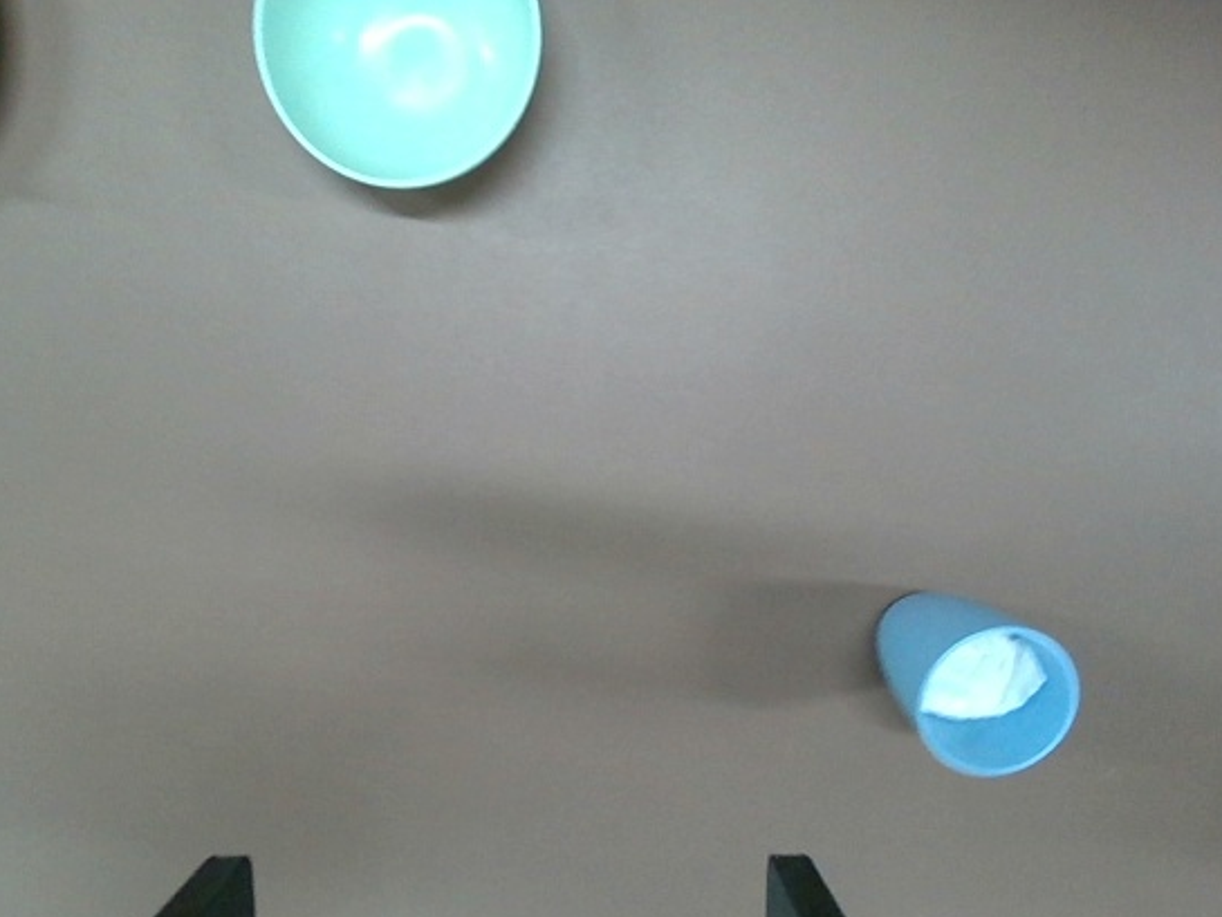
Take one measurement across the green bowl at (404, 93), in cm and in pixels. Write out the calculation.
True size ≈ 12.8 cm
Edges: (267, 93), (532, 93)
Apparent size = 532 − 267 = 265 px
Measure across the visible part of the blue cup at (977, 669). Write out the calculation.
True size ≈ 7.9 cm
Edges: (935, 754), (1005, 614)
Apparent size = √((1005 − 935)² + (754 − 614)²) = 157 px
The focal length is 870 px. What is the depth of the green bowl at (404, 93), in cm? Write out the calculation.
Depth = focal length × true size ÷ apparent size = 870 × 12.8 ÷ 265 = 42.0 cm
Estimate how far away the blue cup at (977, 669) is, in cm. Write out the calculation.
Depth = focal length × true size ÷ apparent size = 870 × 7.9 ÷ 157 = 43.8 cm
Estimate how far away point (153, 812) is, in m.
0.56
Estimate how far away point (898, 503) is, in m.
0.51
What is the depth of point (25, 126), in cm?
46.5
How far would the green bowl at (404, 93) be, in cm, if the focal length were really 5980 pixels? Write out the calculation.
Depth = focal length × true size ÷ apparent size = 5980 × 12.8 ÷ 265 = 288.8 cm
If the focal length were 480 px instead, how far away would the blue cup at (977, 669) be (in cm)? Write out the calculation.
Depth = focal length × true size ÷ apparent size = 480 × 7.9 ÷ 157 = 24.2 cm
